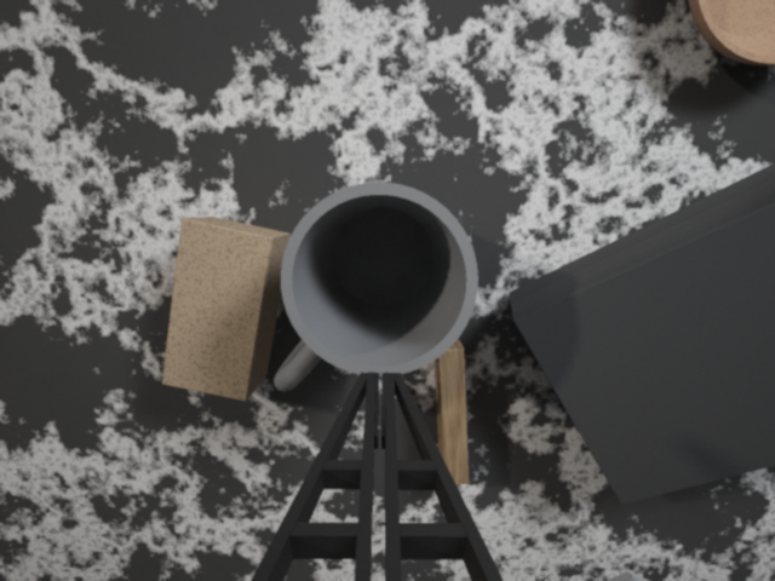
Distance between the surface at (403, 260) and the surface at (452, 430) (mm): 110
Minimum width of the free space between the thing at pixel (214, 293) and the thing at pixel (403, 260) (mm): 19
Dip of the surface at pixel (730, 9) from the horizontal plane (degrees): 0
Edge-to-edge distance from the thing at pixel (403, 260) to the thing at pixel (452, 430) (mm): 26
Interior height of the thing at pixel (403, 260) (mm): 91
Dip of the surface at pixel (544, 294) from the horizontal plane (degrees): 90
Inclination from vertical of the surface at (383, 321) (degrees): 4
